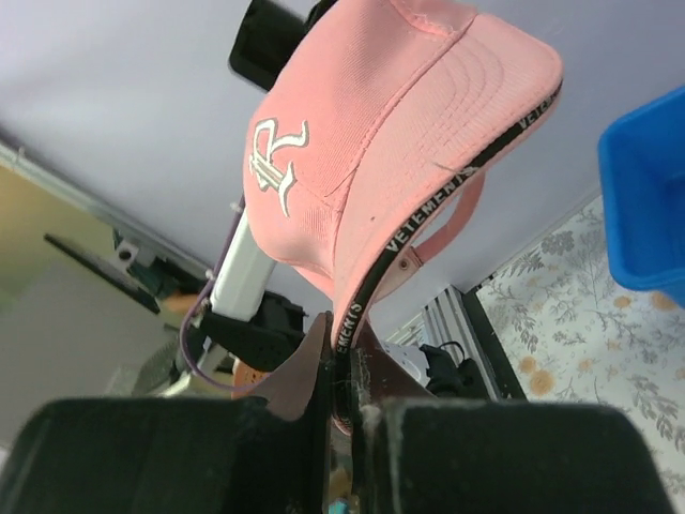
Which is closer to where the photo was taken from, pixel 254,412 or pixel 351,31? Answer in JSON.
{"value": "pixel 254,412"}
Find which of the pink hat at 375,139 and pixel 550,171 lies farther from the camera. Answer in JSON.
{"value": "pixel 550,171"}
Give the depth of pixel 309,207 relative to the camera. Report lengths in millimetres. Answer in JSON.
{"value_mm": 181}
